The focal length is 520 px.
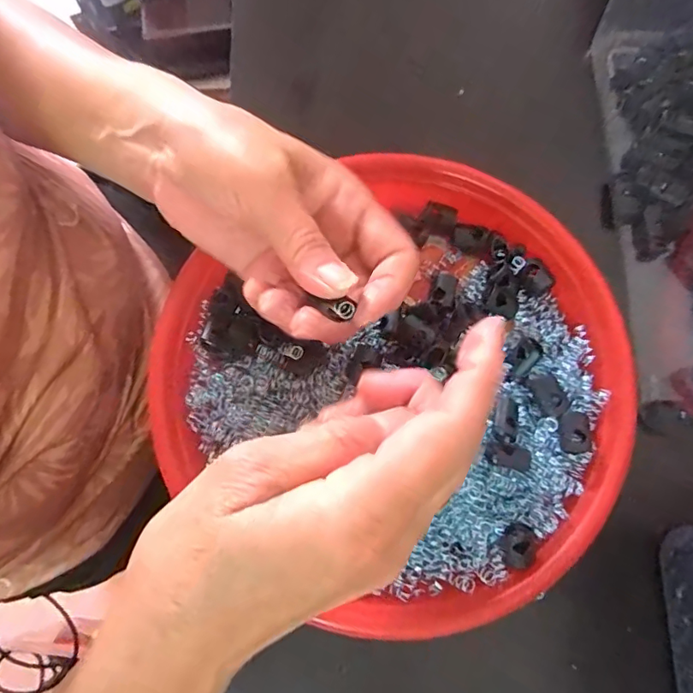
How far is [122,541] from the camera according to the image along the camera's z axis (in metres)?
0.43

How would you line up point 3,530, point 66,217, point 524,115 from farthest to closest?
point 524,115 → point 66,217 → point 3,530

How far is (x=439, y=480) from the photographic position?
15.4 cm

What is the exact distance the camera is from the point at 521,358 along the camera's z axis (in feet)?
0.88

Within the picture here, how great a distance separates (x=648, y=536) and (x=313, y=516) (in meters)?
0.23

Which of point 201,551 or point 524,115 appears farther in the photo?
point 524,115

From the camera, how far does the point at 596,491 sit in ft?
0.84

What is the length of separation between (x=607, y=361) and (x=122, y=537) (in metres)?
0.39

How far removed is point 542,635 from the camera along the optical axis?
33.6cm

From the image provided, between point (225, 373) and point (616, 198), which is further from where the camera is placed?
point (616, 198)

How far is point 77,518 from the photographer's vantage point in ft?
1.15

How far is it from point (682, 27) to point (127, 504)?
1.607 ft

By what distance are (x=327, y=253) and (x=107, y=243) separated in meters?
0.20

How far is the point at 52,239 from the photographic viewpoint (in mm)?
301

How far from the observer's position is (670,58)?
31.8 cm

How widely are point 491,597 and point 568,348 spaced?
13.1cm

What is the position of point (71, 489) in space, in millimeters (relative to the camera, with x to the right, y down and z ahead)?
(-165, 86, 309)

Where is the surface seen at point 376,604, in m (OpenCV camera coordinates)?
(0.014, 0.123, 0.245)

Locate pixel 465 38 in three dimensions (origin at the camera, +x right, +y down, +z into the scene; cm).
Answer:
(10.3, -26.5, 44.5)

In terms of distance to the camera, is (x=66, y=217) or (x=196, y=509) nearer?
(x=196, y=509)

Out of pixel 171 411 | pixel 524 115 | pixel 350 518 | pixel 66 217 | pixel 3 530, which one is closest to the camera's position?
pixel 350 518

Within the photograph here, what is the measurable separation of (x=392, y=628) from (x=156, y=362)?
17.4cm

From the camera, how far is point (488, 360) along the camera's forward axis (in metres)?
0.16
